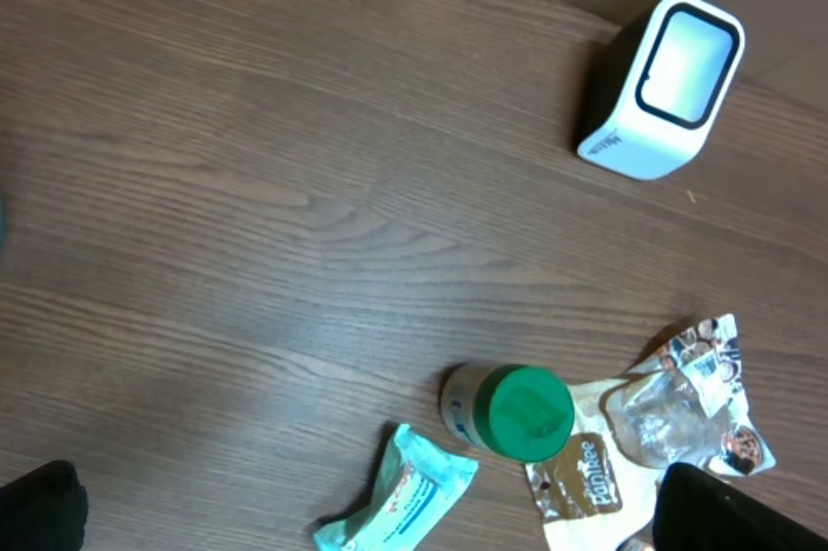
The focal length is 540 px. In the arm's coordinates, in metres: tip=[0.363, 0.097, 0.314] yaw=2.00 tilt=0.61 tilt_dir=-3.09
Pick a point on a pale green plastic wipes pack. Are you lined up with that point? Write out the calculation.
Pale green plastic wipes pack: at (368, 543)
Spot straight below the gripper: (241, 389)
Gap right in the picture: about 0.089 m
Gap up in the picture: about -0.108 m
Picture right, in the arm's axes = (cos(yaw), sin(yaw)) = (cos(2.00), sin(2.00)) = (-0.416, 0.909)
Picture up, in the arm's axes = (-sin(yaw), cos(yaw)) = (-0.909, -0.416)
Move = gap right * picture right + gap up * picture up = 0.089 * (-0.416, 0.909) + (-0.108) * (-0.909, -0.416) = (0.061, 0.126) m
Target = tip + move = (0.363, 0.097) + (0.061, 0.126) = (0.424, 0.223) m
Distance to move = sqrt(0.061^2 + 0.126^2) = 0.140 m
Lined up (within 0.02 m)? 0.140 >= 0.02, so no
